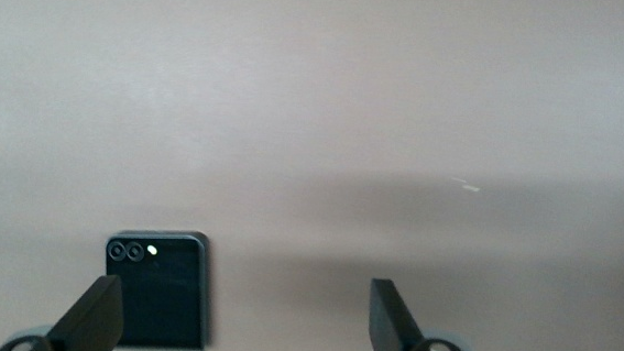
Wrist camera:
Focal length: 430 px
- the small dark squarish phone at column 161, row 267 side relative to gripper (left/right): left
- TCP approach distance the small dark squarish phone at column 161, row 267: 142 millimetres
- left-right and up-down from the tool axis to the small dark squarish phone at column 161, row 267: 73 millimetres left and 55 millimetres down
